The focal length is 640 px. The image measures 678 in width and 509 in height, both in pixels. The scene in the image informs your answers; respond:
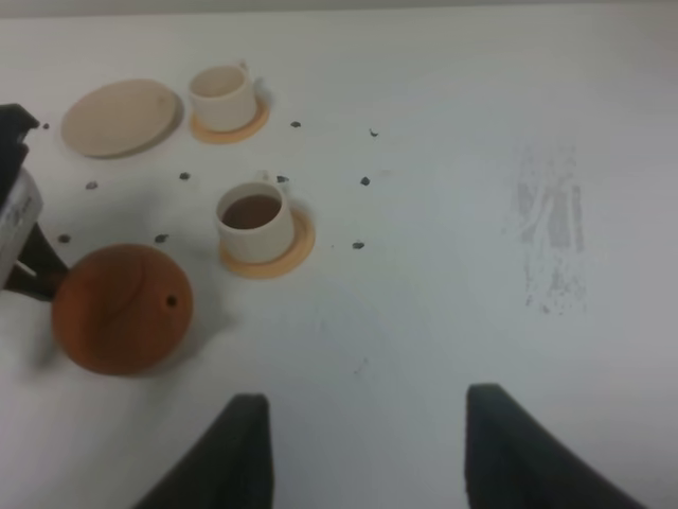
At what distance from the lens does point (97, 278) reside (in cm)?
36.5

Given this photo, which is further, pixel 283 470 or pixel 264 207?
pixel 264 207

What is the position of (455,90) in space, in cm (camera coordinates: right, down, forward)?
(10.9, -15.5, 59.0)

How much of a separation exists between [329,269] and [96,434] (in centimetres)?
18.9

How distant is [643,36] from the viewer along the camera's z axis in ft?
1.996

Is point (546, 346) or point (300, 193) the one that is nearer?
point (546, 346)

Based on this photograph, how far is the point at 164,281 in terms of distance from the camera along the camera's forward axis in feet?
1.242

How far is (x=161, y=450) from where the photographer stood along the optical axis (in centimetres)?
39.2

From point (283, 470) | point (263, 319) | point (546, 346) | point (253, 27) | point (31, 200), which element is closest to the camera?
point (31, 200)

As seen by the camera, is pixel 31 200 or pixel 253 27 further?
pixel 253 27

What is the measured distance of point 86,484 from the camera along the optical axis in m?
0.384

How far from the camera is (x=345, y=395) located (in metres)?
0.401

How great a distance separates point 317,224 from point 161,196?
14.2 cm

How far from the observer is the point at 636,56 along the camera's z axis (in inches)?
23.20

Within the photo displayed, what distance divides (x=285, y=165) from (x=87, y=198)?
17.2 cm

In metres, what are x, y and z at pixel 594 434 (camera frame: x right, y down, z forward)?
(0.146, 0.099, 0.366)

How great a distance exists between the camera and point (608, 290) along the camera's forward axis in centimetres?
42.9

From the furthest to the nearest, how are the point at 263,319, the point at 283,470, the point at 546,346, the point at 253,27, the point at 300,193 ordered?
1. the point at 253,27
2. the point at 300,193
3. the point at 263,319
4. the point at 546,346
5. the point at 283,470

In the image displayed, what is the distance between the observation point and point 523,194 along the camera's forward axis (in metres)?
0.495

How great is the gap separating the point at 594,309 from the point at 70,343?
32.4cm

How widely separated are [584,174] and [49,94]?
20.73 inches

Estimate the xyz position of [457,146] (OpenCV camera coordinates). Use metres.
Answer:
(0.102, -0.094, 0.540)

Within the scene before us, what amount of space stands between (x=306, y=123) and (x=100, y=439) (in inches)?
12.70
